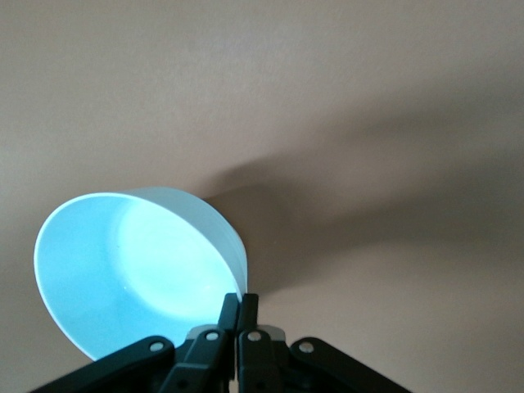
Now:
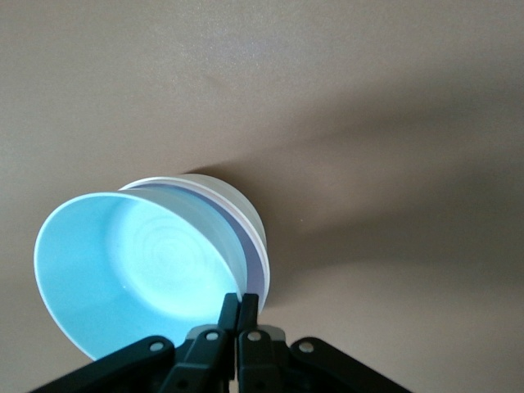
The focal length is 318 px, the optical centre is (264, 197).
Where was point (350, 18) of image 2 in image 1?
[304, 93]
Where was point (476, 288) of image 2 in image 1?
[414, 297]
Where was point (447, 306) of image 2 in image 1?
[394, 312]
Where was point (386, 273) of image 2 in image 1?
[343, 285]
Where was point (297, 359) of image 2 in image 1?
on the gripper
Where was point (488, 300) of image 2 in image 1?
[425, 306]
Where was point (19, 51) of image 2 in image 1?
[51, 112]
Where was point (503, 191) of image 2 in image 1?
[428, 221]
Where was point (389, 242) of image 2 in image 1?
[344, 261]
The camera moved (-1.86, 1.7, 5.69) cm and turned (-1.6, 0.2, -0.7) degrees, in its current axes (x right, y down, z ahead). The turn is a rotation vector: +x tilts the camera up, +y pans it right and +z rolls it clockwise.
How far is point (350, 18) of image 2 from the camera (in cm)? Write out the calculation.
Match in image 1: (304, 93)
Lens distortion: small
Without the rotation = (304, 93) rotated by (1.6, -0.2, 0.7) degrees = (305, 84)
Parallax in y = 84 - 18 = 66 px
Pixels from centre = 84 - 197 = -113 px
Depth = (focal length * move down - pixels from centre * move ahead) / parallax = (318 * 1.7 - (-113) * 5.69) / 66 = (540.6 - (-642.97)) / 66 = 1183.57 / 66 = 17.9 cm
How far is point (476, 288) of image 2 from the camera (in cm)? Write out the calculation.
Match in image 1: (414, 297)
Lens distortion: small
Without the rotation = (414, 297) rotated by (1.6, -0.2, 0.7) degrees = (410, 289)
Parallax in x = 410 - 476 = -66 px
Pixels from centre = 410 - 264 = 146 px
Depth = (focal length * move right - pixels from centre * move ahead) / parallax = (318 * (-1.86) - 146 * 5.69) / (-66) = (-591.48 - 830.74) / (-66) = -1422.22 / (-66) = 21.5 cm
